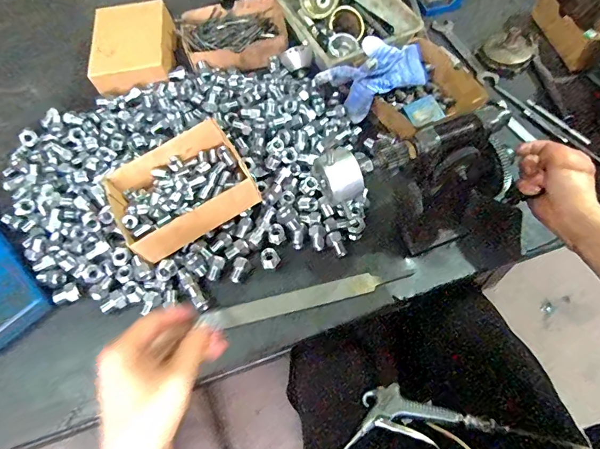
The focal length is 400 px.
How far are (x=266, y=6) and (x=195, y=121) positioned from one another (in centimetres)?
29.4

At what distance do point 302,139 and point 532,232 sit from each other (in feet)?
1.061

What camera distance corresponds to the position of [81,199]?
1.781 ft

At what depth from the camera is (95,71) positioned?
2.110 feet

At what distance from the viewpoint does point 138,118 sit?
2.007ft

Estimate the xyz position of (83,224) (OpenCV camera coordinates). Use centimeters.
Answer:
(-27.1, 0.0, 50.9)

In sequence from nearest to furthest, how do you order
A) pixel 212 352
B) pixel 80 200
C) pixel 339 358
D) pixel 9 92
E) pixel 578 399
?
pixel 212 352, pixel 80 200, pixel 339 358, pixel 9 92, pixel 578 399

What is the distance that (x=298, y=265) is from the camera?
50.9 centimetres

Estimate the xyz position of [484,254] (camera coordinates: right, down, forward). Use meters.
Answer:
(0.229, 0.037, 0.497)

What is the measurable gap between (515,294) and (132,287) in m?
1.029

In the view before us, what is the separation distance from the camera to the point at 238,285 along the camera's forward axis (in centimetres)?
49.2

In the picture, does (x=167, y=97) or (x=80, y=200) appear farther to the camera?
(x=167, y=97)

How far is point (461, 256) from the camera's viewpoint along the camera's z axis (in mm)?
500

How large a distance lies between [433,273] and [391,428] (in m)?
0.212

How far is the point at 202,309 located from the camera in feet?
1.532

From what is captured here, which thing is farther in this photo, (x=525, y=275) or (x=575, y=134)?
(x=525, y=275)

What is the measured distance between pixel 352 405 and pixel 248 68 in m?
0.552

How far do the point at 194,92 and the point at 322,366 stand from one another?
0.458 metres

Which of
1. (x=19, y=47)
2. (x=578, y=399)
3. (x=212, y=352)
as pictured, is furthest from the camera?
(x=578, y=399)

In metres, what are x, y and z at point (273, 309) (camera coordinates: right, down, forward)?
(-0.032, 0.104, 0.494)

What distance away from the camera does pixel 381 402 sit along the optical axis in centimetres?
55.8

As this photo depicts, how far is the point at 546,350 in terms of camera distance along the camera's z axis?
108.2 centimetres

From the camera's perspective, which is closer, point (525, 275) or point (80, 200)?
point (80, 200)
